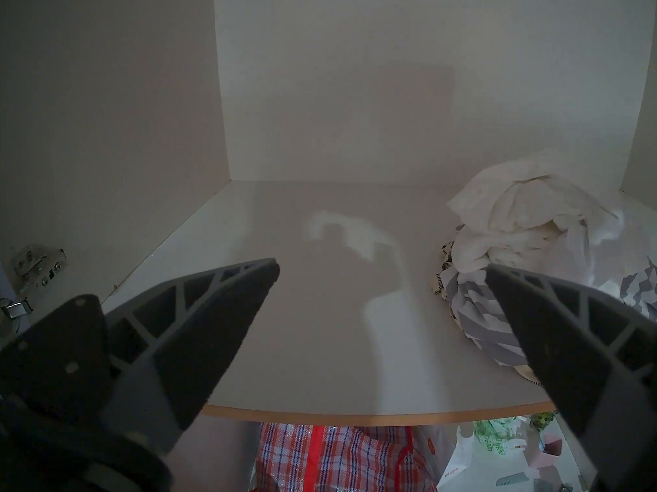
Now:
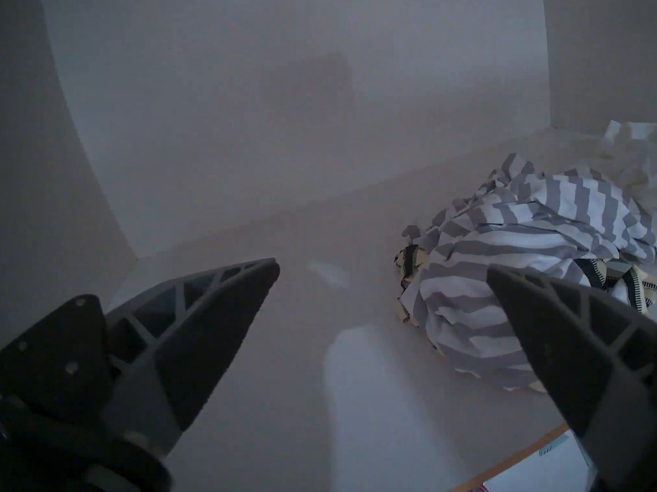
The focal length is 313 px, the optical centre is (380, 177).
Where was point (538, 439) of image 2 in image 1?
[507, 407]
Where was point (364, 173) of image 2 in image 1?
[435, 174]
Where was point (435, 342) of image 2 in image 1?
[456, 312]
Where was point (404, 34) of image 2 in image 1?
[511, 66]
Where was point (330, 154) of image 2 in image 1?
[413, 148]
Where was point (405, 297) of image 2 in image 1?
[443, 275]
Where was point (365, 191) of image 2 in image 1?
[431, 190]
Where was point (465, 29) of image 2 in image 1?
[567, 77]
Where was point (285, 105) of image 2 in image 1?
[390, 97]
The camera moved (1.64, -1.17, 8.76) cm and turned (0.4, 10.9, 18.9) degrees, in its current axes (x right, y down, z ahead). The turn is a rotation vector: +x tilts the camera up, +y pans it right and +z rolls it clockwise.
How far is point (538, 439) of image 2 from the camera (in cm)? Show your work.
Match in image 1: (507, 407)
Lens distortion: too large to triangulate
Estimated depth ≈ 17.3 cm
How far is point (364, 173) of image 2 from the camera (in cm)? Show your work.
Match in image 1: (435, 174)
Lens distortion: small
Without the rotation = (435, 174) rotated by (-0.4, -10.9, -18.9) degrees = (372, 168)
Disparity in x = 372 − 364 = 8 px, too small to triangulate
Estimated depth ≈ 62.8 cm
